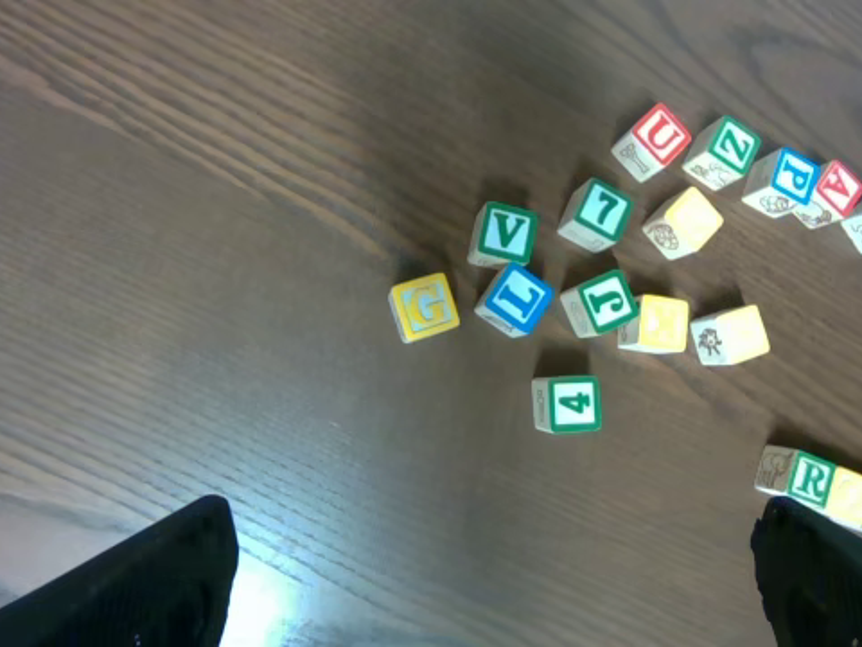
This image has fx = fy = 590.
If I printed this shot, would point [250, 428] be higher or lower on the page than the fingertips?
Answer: higher
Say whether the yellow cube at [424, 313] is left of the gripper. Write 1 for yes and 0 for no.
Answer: 1
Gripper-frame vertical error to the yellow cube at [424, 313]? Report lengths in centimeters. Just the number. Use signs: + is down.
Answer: +5.9
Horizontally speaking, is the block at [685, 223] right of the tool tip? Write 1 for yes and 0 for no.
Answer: 1
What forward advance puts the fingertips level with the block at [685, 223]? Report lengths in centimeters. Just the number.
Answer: 26.9
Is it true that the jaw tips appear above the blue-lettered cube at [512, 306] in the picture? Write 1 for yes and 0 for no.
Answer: 0
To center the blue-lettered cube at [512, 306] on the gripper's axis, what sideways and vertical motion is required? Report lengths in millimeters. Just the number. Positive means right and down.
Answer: (+12, +60)
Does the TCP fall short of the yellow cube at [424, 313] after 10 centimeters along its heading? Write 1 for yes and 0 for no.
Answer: 1
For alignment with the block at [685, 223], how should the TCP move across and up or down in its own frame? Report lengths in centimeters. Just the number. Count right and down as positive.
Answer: (+11.6, +2.7)
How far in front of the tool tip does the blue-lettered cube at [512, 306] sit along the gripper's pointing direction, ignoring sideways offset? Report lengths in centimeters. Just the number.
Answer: 22.1
